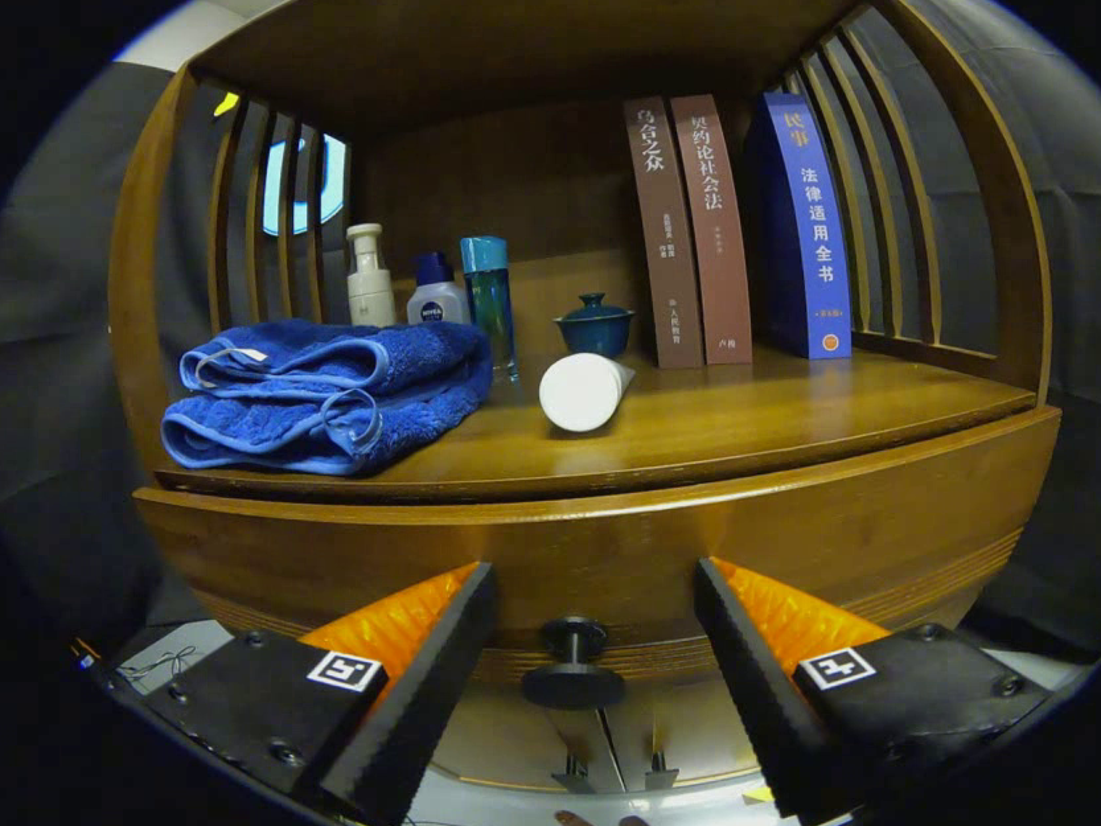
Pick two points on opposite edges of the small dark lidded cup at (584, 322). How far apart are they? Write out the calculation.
Actual span ~ 6.5 cm
Edges: (555, 319), (629, 329)
Apparent span = sqrt((629 - 555)**2 + (329 - 319)**2) = 75 px
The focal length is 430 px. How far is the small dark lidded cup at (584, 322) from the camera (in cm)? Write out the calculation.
Depth = focal length * actual span / apparent span = 430 * 6.5 / 75 = 37.3 cm
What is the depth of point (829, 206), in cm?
27.3
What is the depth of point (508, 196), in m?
0.455
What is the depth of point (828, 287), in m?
0.295
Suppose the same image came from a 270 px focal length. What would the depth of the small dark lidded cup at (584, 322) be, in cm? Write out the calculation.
Depth = focal length * actual span / apparent span = 270 * 6.5 / 75 = 23.4 cm
